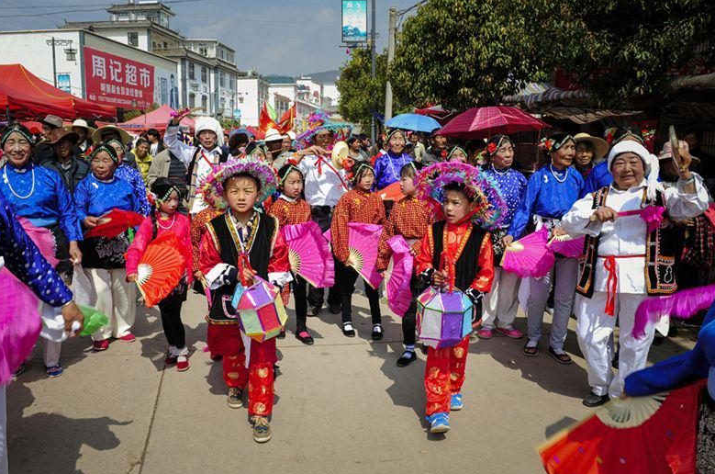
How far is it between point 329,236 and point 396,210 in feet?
3.22

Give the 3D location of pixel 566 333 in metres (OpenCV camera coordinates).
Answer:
(2.12, 0.98, 5.33)

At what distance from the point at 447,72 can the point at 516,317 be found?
22.0 feet

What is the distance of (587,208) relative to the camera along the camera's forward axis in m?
3.76

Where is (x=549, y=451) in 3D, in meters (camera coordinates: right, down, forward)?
(0.76, 0.85, 2.10)

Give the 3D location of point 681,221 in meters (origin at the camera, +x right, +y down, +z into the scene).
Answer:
(2.27, -0.11, 3.68)

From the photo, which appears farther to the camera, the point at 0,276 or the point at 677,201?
the point at 677,201

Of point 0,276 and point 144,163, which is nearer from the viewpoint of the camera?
point 0,276

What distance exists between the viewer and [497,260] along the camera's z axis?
5248 millimetres

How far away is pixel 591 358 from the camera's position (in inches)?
160

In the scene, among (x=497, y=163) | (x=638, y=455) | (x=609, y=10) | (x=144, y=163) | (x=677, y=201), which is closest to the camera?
(x=638, y=455)

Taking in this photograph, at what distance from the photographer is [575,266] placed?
4799 mm

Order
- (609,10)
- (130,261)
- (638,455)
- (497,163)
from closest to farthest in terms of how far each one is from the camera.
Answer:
(638,455) → (130,261) → (497,163) → (609,10)

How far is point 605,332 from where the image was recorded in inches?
156

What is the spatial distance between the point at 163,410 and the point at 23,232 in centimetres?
209

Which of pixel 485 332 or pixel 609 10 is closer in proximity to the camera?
pixel 485 332

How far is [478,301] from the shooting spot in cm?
384

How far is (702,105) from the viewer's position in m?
7.30

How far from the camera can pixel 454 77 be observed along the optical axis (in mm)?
11478

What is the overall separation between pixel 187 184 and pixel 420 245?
421 centimetres

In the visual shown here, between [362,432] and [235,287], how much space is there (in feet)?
4.50

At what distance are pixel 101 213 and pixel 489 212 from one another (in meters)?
3.58

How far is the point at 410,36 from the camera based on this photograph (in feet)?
39.1
